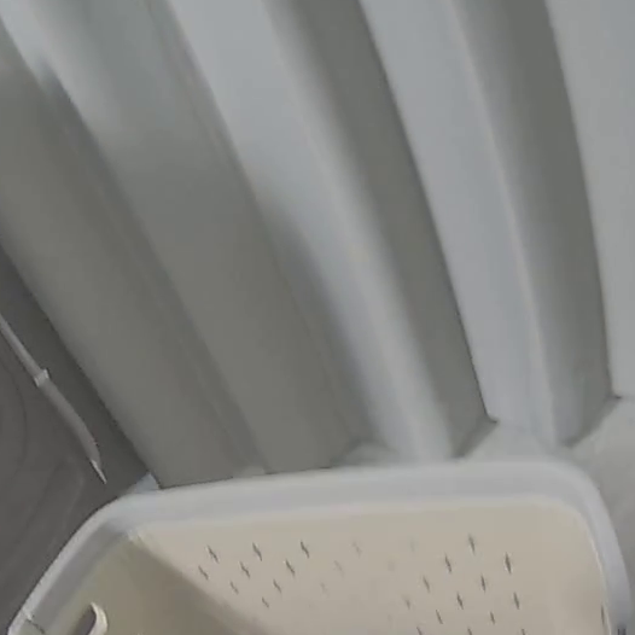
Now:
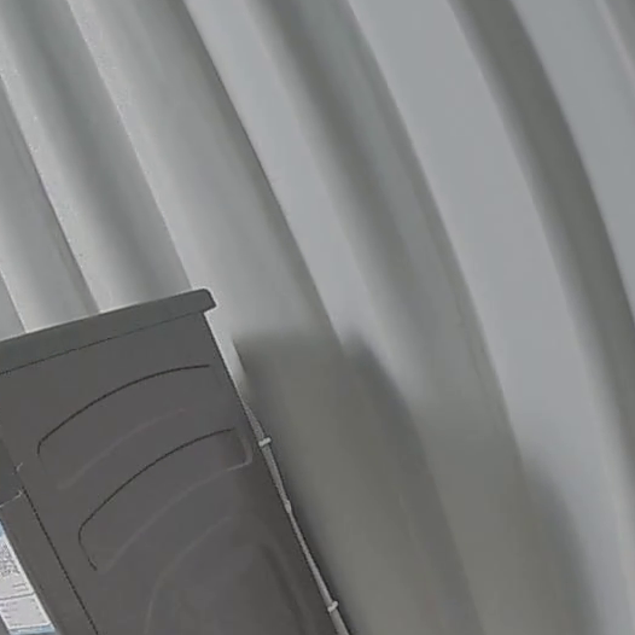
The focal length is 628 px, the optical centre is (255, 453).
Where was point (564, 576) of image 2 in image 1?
[321, 324]
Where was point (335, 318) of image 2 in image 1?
[23, 50]
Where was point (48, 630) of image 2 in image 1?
out of view
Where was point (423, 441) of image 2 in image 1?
[121, 177]
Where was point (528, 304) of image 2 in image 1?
[224, 0]
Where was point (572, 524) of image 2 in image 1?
[316, 263]
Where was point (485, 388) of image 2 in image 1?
[198, 110]
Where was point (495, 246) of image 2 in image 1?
out of view
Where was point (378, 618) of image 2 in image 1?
[125, 386]
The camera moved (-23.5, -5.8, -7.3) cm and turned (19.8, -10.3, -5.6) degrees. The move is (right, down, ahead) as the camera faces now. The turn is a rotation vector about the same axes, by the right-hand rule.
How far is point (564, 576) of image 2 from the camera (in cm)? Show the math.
Same point in image 1: (321, 324)
Lens distortion: too large to triangulate
Depth by eye ≈ 92.5 cm
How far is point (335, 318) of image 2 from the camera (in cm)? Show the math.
Same point in image 1: (23, 50)
Lens distortion: too large to triangulate
Depth by eye ≈ 93.0 cm
